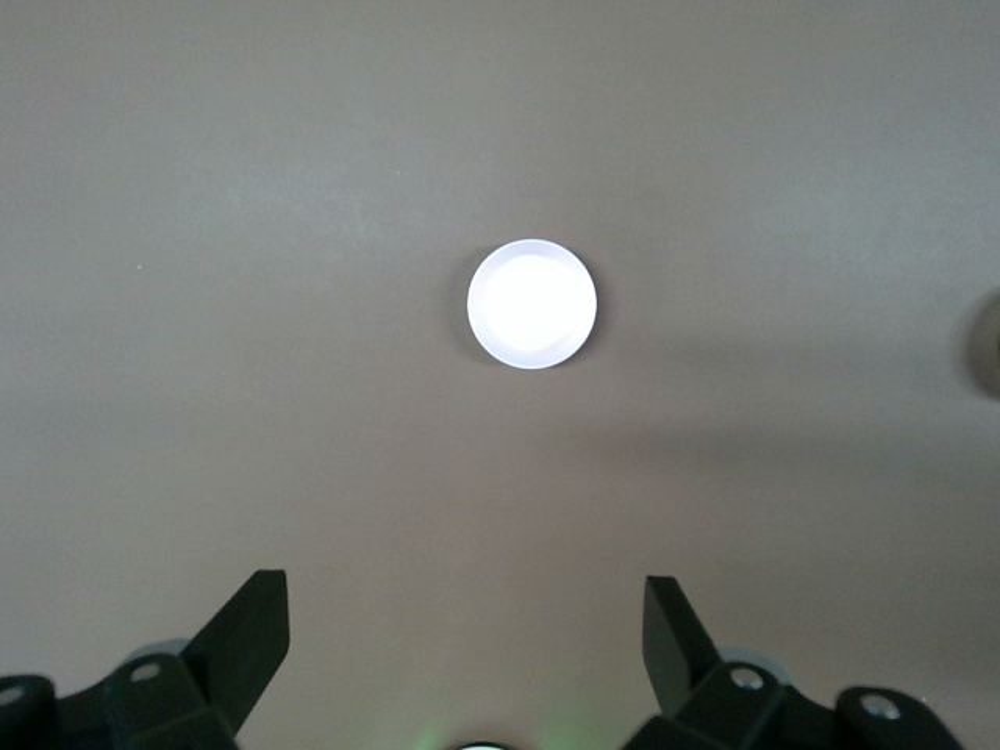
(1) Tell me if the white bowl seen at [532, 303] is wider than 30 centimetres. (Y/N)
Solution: N.
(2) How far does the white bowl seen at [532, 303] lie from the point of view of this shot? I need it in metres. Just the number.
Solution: 0.60
